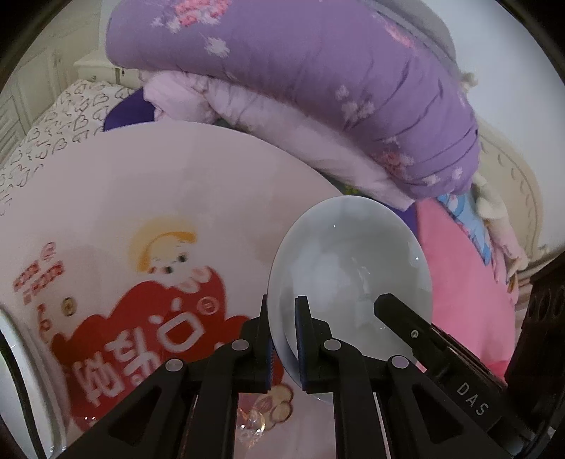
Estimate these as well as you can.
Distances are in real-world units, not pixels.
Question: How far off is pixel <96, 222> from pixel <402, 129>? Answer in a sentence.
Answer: A straight line from pixel <402, 129> to pixel <96, 222> would be 42.4 cm long.

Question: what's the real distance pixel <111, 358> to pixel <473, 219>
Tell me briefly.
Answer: The distance separating pixel <111, 358> and pixel <473, 219> is roughly 114.8 cm.

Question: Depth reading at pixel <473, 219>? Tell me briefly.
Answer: Pixel <473, 219> has a depth from the camera of 72.5 cm.

